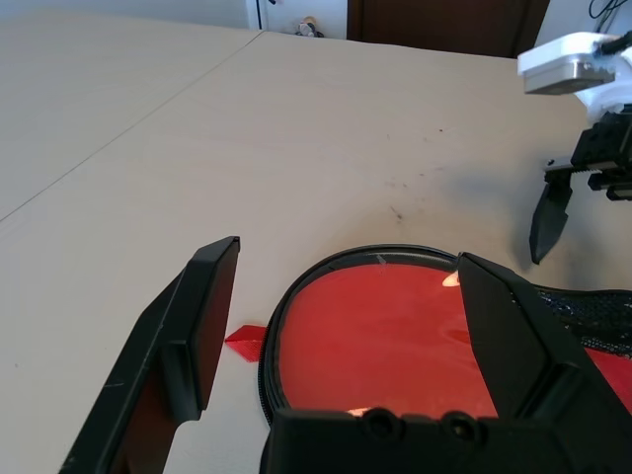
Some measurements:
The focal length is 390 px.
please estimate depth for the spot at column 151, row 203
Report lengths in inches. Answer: The estimated depth of the spot at column 151, row 203 from the camera is 14.3 inches.
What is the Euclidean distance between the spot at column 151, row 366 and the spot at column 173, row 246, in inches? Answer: The distance from the spot at column 151, row 366 to the spot at column 173, row 246 is 10.7 inches.
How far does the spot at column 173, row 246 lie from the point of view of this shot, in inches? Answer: The spot at column 173, row 246 sits 12.9 inches from the camera.
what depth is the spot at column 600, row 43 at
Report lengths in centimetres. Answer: The distance between the lens and the spot at column 600, row 43 is 23.4 centimetres.
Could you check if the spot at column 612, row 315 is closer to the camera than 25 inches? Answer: Yep
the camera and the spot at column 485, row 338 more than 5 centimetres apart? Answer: Yep
